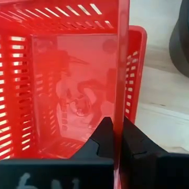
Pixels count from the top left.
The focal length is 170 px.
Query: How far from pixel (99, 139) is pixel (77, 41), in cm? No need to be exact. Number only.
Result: 11
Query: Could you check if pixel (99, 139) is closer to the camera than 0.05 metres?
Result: No.
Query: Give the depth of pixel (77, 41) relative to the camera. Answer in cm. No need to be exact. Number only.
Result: 15
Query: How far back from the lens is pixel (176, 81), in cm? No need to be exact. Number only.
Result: 20
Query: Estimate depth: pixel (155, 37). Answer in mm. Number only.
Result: 201
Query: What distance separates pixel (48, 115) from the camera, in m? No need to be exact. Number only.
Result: 0.18
